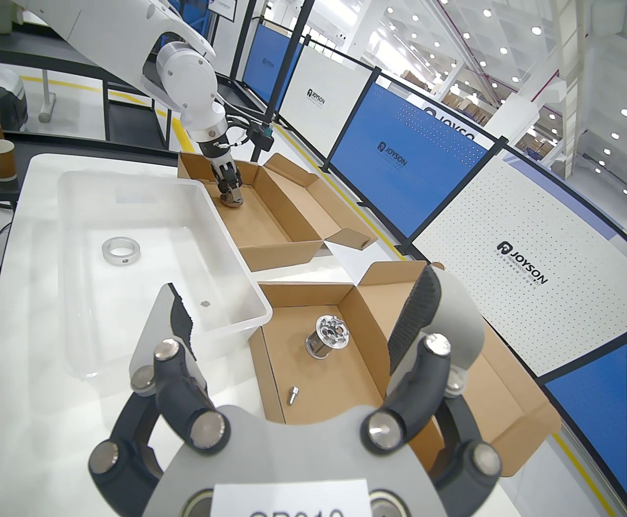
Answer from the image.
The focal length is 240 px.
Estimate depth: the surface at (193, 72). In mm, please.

Looks like 322 mm.

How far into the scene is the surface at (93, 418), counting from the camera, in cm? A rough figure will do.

Approximately 22 cm.

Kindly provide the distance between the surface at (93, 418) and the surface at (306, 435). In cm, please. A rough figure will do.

About 29 cm, straight-line.

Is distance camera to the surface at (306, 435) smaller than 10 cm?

yes

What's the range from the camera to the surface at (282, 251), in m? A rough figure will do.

Looks like 0.47 m.

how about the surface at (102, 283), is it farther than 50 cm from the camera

no

